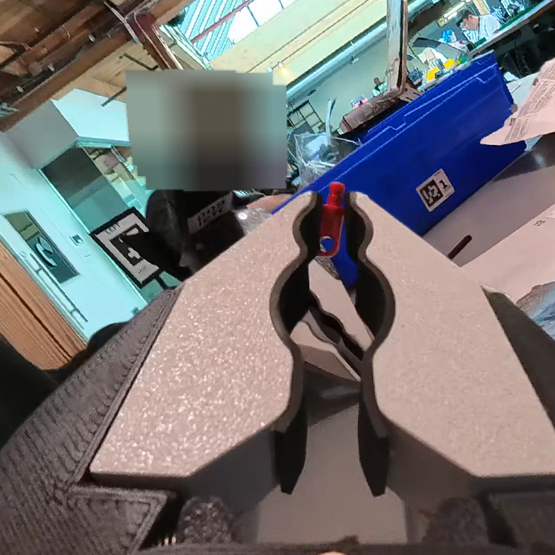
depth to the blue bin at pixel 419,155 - 49.2 cm
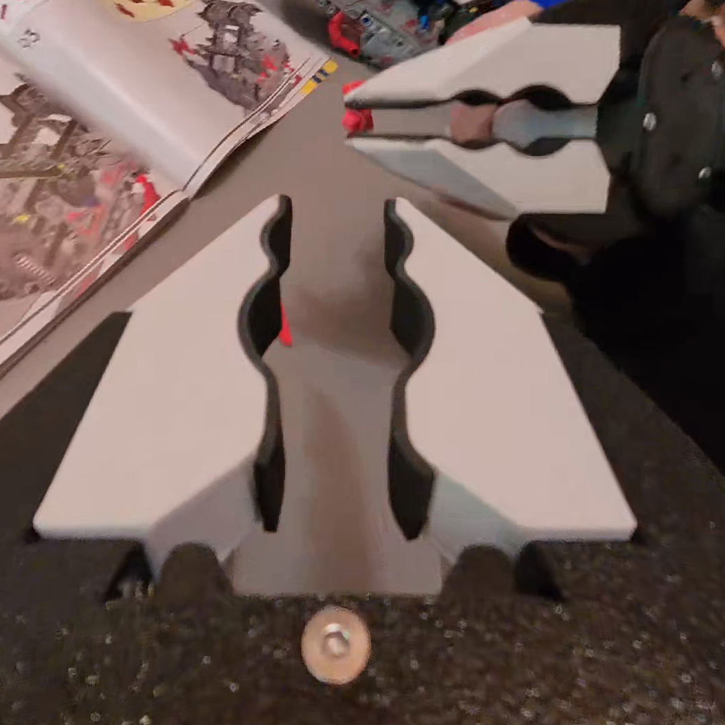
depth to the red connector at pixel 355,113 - 15.8 cm
